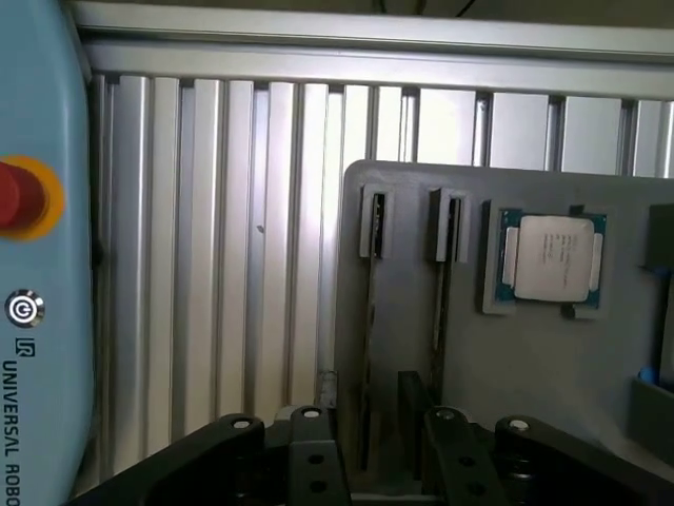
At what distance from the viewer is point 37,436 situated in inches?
7.46

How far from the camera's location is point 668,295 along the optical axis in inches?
8.59

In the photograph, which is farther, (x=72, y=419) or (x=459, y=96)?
(x=459, y=96)

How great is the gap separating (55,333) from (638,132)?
31.2 cm

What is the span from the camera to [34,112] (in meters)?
0.181

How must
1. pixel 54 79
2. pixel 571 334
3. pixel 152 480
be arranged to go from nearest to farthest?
pixel 152 480
pixel 54 79
pixel 571 334

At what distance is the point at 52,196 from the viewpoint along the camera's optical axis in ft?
0.595

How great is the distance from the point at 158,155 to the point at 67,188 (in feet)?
0.176

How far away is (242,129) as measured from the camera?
0.736 ft

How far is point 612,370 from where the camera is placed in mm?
221

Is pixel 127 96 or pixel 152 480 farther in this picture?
pixel 127 96

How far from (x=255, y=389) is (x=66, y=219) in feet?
0.416

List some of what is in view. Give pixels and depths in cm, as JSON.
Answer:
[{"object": "red button", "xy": [16, 197], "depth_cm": 16.4}]

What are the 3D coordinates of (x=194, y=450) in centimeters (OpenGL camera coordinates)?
(-3.0, -4.1, -8.7)

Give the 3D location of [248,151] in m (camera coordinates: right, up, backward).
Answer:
(-0.048, 0.058, -0.225)

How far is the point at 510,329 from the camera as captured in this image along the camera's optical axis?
0.720 ft

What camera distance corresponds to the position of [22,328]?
186 mm

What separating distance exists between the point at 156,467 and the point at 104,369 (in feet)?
0.574
